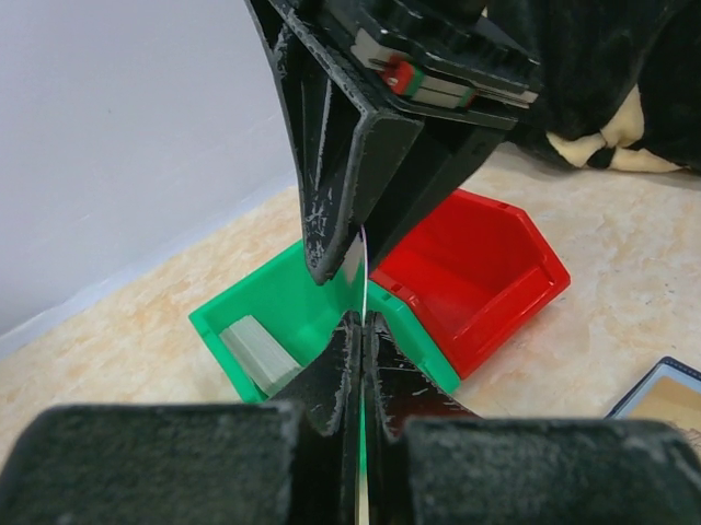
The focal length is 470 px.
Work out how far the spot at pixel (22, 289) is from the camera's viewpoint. 59.9 centimetres.
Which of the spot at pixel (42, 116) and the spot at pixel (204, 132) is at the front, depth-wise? The spot at pixel (42, 116).
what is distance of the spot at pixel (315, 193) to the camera 17.4 centimetres.
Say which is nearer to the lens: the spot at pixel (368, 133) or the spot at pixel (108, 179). The spot at pixel (368, 133).
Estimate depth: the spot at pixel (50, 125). 54.5 centimetres.
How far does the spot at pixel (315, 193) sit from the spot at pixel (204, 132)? 51.8 centimetres.
